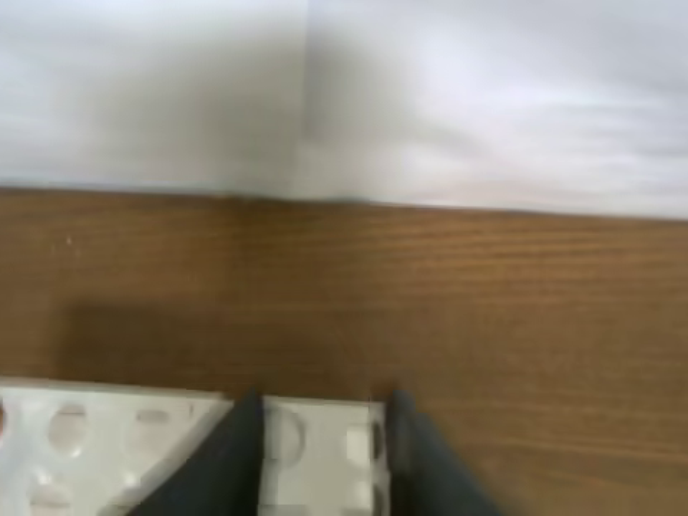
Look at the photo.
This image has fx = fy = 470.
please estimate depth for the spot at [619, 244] Estimated at 34.7 centimetres.
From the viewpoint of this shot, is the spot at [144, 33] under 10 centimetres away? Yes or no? no
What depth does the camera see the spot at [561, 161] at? 29.2 centimetres, roughly.
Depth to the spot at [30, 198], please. Roughly 30.5 centimetres from the viewpoint.
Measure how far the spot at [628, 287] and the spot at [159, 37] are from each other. Around 33.0 centimetres, point to point.
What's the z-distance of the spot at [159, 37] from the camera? Roughly 20.7 centimetres.
